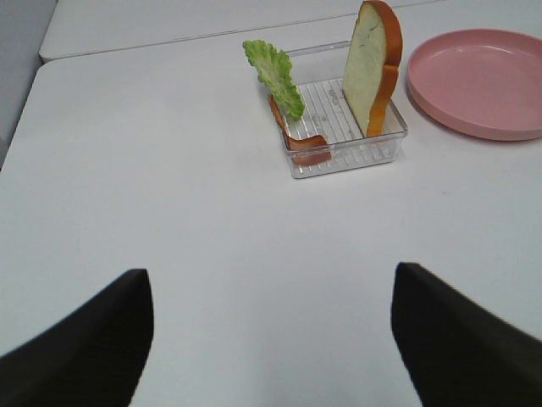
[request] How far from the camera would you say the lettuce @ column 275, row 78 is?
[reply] 53.1 cm.
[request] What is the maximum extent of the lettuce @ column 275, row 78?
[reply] 11.2 cm.
